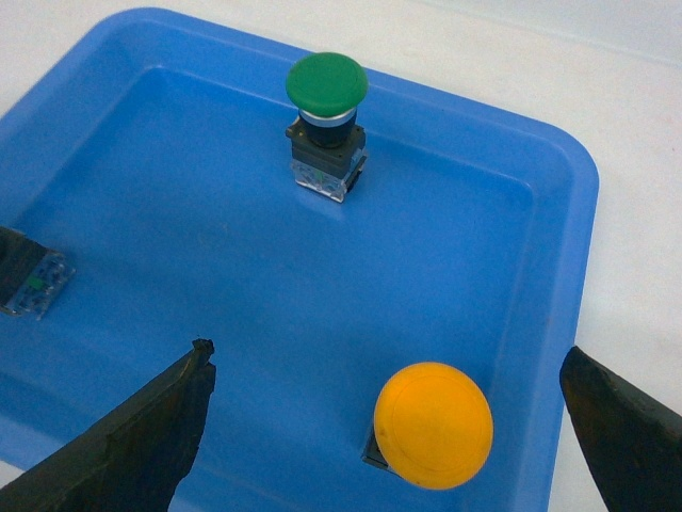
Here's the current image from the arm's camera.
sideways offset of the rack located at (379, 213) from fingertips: No rack visible.
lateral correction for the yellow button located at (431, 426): Right.
